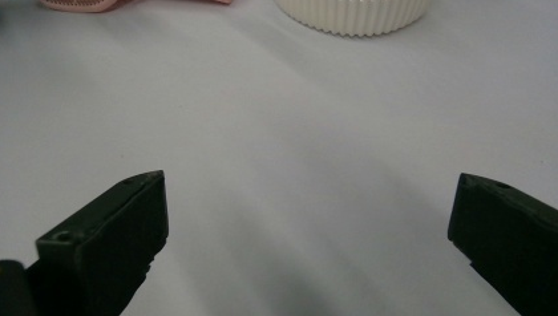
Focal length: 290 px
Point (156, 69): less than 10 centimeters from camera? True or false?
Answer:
False.
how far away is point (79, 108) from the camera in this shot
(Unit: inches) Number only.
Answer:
8.6
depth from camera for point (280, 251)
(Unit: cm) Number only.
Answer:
14.6
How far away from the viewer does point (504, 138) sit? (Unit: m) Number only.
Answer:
0.173
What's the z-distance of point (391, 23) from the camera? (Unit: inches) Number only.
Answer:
8.8
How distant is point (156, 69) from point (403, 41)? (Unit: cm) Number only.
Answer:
20.2
